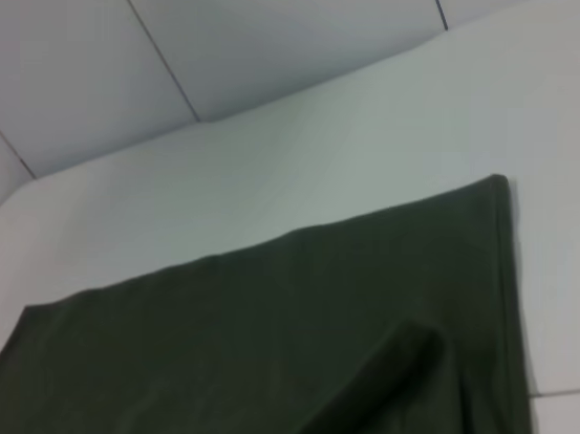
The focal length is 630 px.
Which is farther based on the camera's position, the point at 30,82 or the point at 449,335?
the point at 30,82

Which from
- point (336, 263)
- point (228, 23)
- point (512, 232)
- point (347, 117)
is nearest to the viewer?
point (512, 232)

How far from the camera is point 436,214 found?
0.50 m

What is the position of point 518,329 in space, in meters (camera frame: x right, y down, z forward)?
(0.133, 0.066, 0.370)

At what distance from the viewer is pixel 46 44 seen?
942 millimetres

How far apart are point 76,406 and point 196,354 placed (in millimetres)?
109

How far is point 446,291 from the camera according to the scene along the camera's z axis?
42.2 centimetres

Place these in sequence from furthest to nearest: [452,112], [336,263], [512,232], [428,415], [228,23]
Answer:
[228,23] → [452,112] → [336,263] → [512,232] → [428,415]

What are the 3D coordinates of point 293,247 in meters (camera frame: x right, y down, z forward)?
(0.003, 0.027, 0.554)

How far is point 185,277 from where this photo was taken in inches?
23.59

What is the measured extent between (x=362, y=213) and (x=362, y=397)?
228 millimetres

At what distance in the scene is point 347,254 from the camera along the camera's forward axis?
1.673ft

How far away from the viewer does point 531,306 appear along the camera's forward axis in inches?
15.00

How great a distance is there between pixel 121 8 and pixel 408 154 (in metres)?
0.49

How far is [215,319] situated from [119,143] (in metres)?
0.58

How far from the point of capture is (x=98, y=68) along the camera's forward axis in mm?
945

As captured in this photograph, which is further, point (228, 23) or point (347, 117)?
point (228, 23)

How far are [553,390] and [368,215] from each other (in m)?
0.24

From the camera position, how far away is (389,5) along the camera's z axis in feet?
2.59

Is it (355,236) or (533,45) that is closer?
(355,236)

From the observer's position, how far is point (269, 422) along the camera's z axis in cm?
39.9

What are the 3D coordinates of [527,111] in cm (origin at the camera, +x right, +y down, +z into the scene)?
(20.9, -9.3, 56.5)

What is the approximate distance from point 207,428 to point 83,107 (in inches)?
27.80
